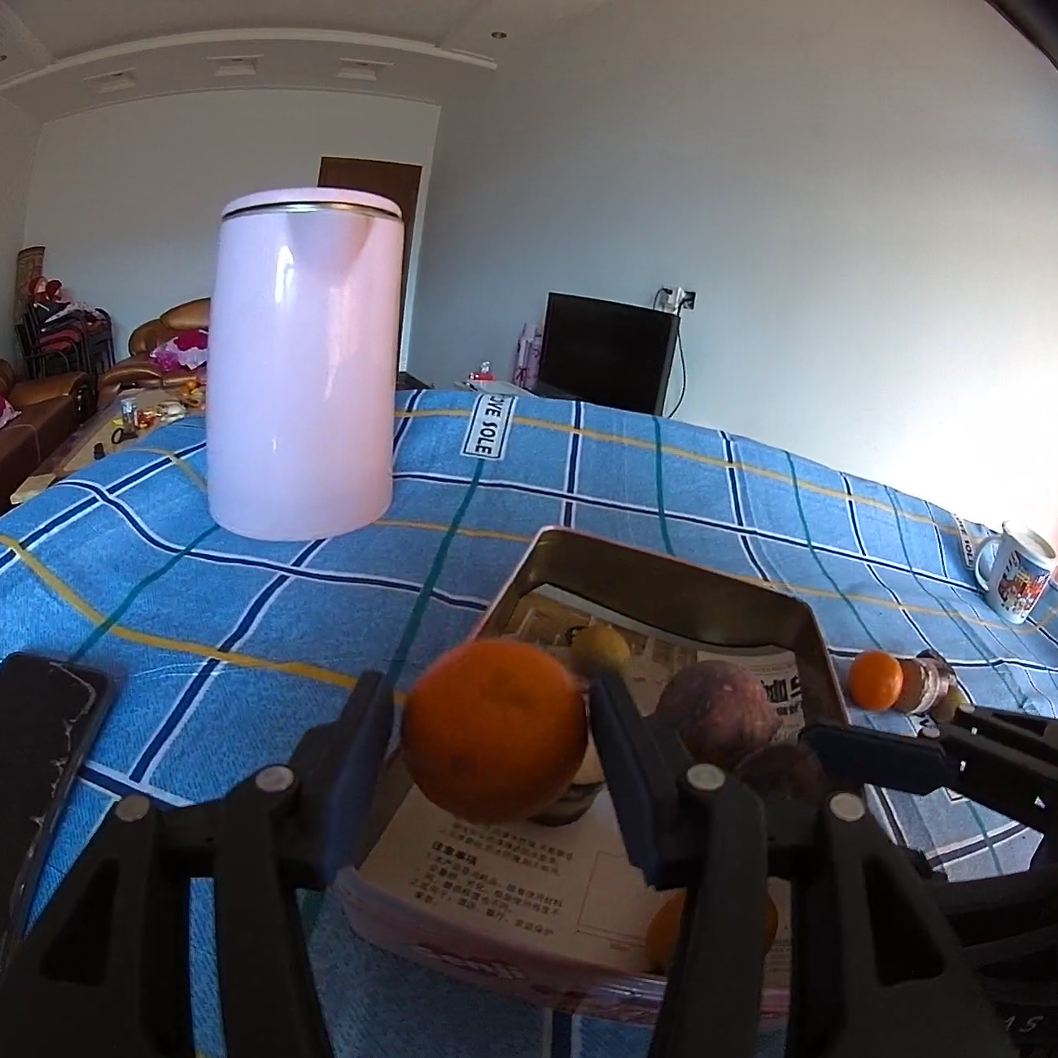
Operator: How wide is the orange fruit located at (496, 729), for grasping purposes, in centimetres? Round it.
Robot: about 4 centimetres
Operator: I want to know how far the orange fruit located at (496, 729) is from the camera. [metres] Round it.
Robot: about 0.10 metres
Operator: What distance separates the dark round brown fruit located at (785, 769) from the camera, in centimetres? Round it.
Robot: about 11 centimetres
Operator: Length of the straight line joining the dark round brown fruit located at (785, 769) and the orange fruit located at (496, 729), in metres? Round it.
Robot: about 0.08 metres
